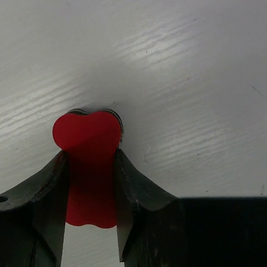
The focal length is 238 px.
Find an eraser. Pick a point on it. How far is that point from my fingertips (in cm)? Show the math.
Where the fingertips would meet: at (92, 155), depth ≈ 14.9 cm
Eraser: at (88, 141), depth ≈ 13.3 cm
Ahead = object depth - fingertip depth = 13.3 - 14.9 = -1.6 cm
Right of the fingertips ≈ -0.2 cm
Down from the fingertips ≈ -1.0 cm
Distance = √(ahead² + right² + down²) = √((-1.6)² + (-0.2)² + (-1.0)²) = 1.9 cm
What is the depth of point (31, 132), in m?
0.155
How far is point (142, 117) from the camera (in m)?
0.147
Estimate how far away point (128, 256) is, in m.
0.069
